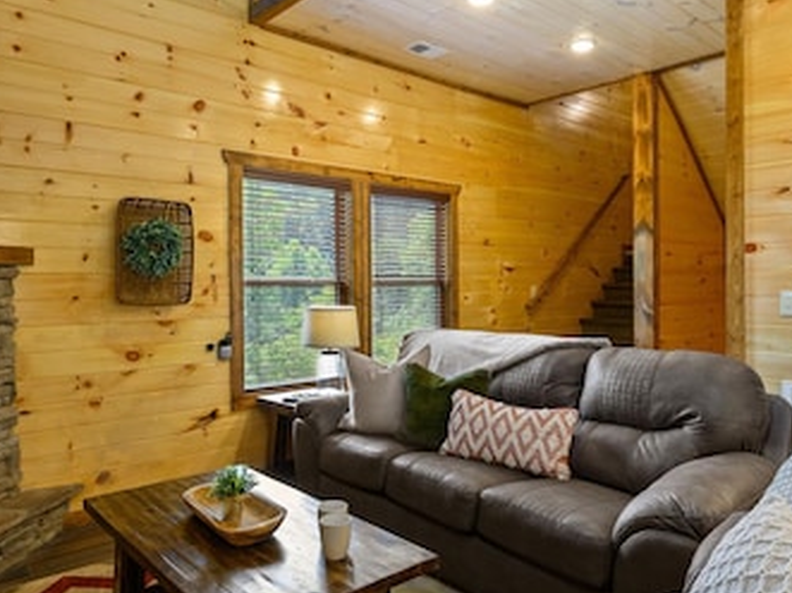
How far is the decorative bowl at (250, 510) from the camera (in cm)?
200.4
